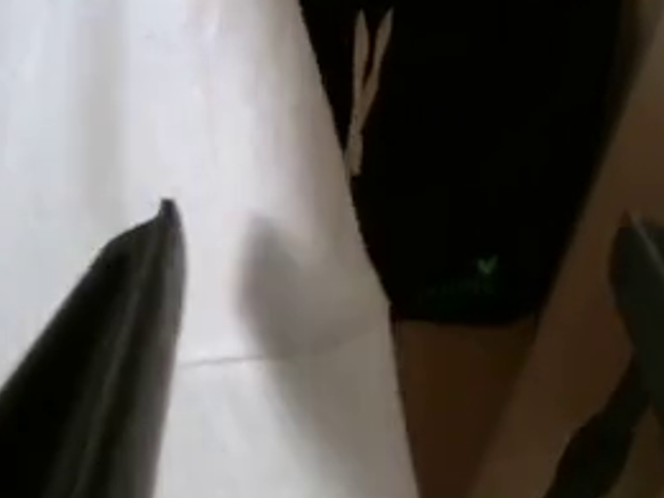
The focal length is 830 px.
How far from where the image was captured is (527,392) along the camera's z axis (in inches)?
33.33

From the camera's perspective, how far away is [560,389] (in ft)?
2.680

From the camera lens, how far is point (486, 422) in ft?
3.017

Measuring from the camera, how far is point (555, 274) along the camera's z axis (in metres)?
0.765

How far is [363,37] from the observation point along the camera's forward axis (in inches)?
23.05

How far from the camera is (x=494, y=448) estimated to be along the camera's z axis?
3.041 feet

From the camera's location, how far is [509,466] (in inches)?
35.93

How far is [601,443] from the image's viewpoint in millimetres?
445
